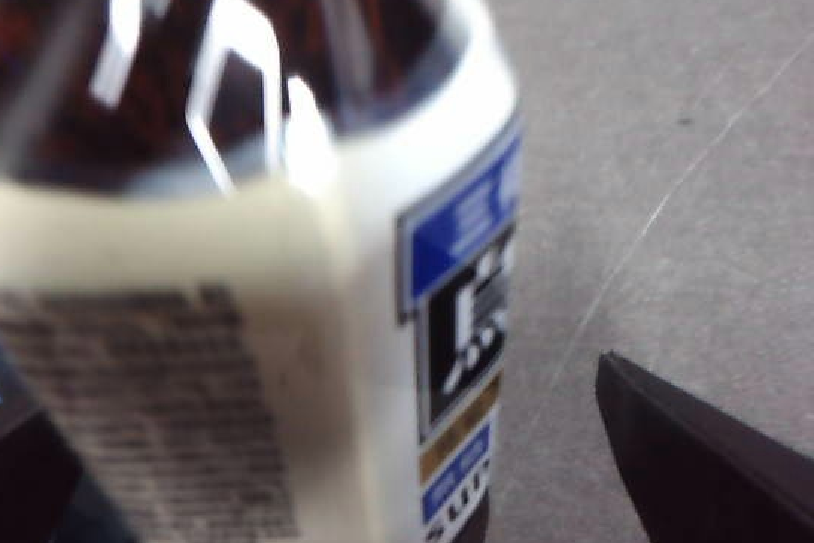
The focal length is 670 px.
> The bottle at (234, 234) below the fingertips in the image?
No.
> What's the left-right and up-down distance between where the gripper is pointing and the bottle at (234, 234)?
Left by 1.2 centimetres; up by 4.8 centimetres.
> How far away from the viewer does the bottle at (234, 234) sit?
6.3 centimetres.
